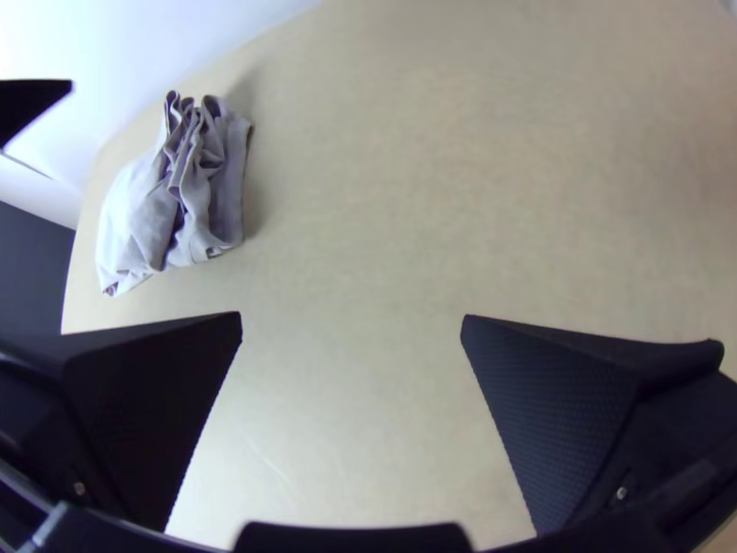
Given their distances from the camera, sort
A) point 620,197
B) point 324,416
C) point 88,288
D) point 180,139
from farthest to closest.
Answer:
point 88,288 → point 180,139 → point 324,416 → point 620,197

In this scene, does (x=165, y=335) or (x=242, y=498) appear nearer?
(x=165, y=335)

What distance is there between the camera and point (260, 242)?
323 millimetres

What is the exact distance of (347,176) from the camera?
293mm

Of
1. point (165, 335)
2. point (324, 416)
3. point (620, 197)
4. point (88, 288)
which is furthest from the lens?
point (88, 288)

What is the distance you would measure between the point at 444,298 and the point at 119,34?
2.099 feet

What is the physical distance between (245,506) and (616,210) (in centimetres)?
39.3

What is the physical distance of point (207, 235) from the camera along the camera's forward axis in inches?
12.03

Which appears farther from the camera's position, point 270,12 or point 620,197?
point 270,12

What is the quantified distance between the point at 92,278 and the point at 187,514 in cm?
47.7

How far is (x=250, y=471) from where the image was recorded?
0.905ft

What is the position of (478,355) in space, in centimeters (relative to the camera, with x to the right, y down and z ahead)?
(3.4, 2.5, 10.3)

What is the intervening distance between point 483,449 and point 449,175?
0.195 m

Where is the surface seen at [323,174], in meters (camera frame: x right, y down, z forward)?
(-0.040, -0.091, 0.305)

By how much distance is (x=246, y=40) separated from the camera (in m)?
0.449

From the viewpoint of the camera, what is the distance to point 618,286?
7.17 inches

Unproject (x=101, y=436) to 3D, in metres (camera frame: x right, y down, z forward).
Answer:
(-0.047, 0.031, 0.046)

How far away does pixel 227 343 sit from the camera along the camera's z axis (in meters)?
0.097

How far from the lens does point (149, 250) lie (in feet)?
1.128

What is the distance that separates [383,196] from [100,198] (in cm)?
68.9

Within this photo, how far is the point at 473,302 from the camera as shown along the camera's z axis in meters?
0.225

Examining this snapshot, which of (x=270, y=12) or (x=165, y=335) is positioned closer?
(x=165, y=335)

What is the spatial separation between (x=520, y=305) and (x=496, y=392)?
136 millimetres
